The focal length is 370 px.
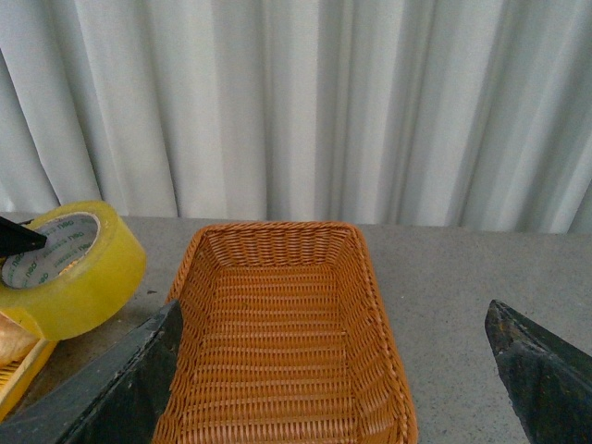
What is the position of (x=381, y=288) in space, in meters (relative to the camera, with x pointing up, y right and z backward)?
(-0.088, 0.122, -0.530)

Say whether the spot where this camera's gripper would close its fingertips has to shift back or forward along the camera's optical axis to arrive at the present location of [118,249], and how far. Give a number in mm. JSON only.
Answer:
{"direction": "forward", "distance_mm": 194}

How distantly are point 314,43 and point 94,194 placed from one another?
48.3 cm

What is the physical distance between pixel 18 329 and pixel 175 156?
0.367m

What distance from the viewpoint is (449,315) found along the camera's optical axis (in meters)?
0.482

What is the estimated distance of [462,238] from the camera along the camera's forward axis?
0.656 metres

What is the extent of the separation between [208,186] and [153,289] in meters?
0.228

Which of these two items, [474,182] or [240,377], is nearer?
[240,377]

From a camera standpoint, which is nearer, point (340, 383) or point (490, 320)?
point (490, 320)

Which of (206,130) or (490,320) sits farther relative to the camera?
(206,130)

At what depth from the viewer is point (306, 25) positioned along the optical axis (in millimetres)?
535

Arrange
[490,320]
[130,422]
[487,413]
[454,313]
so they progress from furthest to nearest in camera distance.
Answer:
[454,313]
[487,413]
[490,320]
[130,422]

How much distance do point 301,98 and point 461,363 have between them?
1.445ft

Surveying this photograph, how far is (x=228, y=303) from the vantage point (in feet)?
1.582

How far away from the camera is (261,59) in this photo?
57.4cm

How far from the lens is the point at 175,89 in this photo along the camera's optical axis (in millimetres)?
601

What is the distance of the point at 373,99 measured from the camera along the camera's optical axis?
23.38 inches

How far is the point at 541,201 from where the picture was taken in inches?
26.36

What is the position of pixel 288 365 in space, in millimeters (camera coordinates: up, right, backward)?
(-151, -9, -399)

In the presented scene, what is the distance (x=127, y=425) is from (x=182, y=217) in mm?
674

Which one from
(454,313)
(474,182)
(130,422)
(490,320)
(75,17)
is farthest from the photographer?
(474,182)

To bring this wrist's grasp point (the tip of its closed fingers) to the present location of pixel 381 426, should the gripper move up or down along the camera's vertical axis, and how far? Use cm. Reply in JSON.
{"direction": "down", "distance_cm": 14.9}

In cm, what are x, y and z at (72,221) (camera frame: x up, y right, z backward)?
(0.5, -20.3, -33.2)

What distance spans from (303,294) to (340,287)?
52 millimetres

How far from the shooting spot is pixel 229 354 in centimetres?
41.0

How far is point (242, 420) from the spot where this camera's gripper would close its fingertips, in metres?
0.297

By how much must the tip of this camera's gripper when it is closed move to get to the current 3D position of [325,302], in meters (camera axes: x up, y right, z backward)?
(-0.078, 0.030, -0.386)
